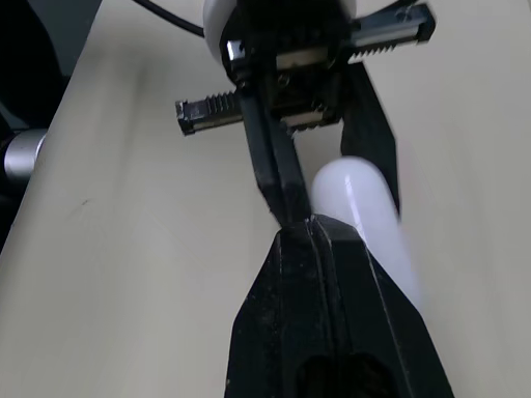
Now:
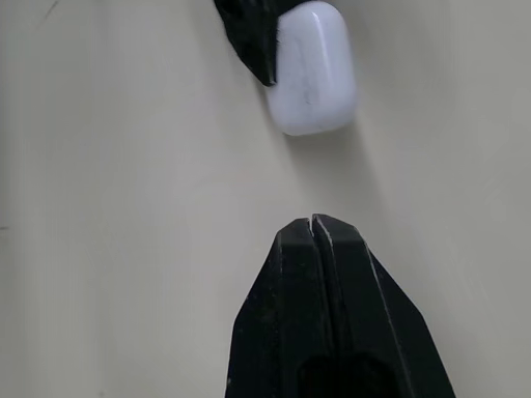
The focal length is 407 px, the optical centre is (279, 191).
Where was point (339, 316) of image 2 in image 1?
on the gripper
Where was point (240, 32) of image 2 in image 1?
moved
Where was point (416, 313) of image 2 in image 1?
on the gripper
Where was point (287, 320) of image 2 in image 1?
on the gripper
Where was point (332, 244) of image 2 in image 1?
on the gripper
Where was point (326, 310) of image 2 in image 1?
on the gripper
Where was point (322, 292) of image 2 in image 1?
on the gripper
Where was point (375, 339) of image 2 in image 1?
on the gripper
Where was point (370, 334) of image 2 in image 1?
on the gripper
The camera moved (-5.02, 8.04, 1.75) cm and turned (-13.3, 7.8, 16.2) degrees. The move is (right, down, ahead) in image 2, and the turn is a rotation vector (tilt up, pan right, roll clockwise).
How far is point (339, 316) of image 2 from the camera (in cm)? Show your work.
In image 1: it moves with the camera, so can't triangulate
Depth by eye ≈ 6.4 cm
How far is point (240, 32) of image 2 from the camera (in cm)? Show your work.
In image 1: it moved, so can't triangulate
Depth by eye ≈ 17.8 cm
